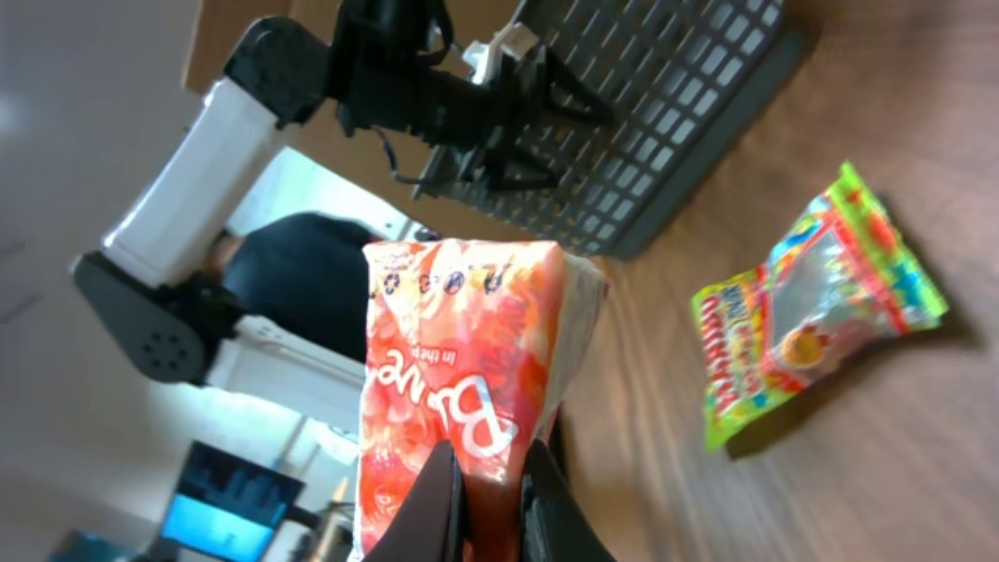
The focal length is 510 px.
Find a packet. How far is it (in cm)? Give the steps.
Position in the image: (840, 294)
Edges: (708, 365), (899, 239)
Apparent span = sqrt((899 - 708)^2 + (365 - 239)^2) = 229 px
Real span: about 14.4 cm
Distance from the camera = focal length * real span / apparent span = 510 * 14.4 / 229 = 32.1 cm
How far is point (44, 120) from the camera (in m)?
2.417
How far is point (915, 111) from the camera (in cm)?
35.2
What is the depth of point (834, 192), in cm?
35.0
